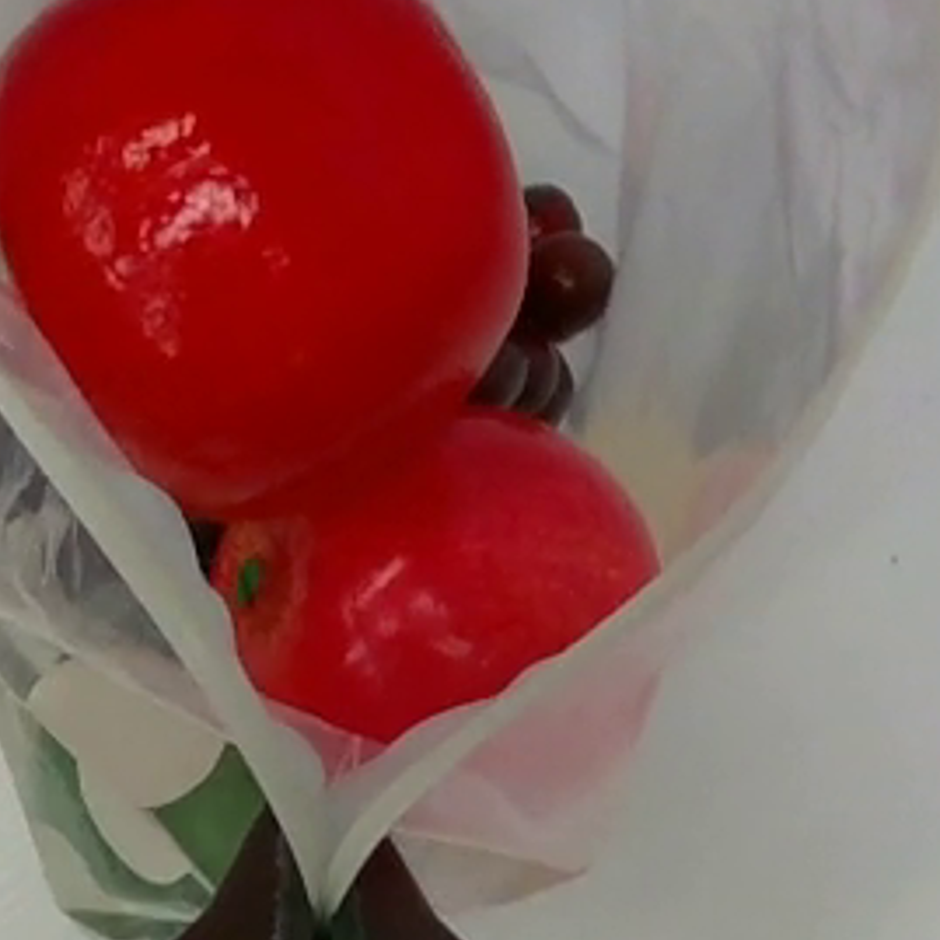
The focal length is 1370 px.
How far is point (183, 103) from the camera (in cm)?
16.8
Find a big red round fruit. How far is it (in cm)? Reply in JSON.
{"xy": [256, 204], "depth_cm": 16.7}
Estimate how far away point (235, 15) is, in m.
0.17
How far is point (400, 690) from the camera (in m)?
0.20
